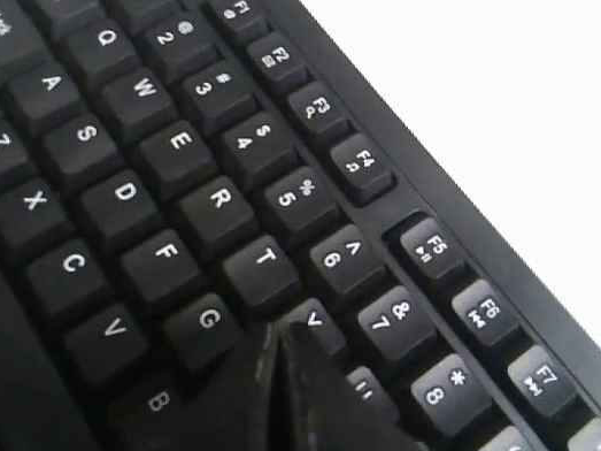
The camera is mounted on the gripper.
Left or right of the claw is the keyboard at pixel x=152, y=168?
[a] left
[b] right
a
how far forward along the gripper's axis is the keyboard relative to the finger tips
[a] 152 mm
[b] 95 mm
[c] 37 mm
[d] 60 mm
c
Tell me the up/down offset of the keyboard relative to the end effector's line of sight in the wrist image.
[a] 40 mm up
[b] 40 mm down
a
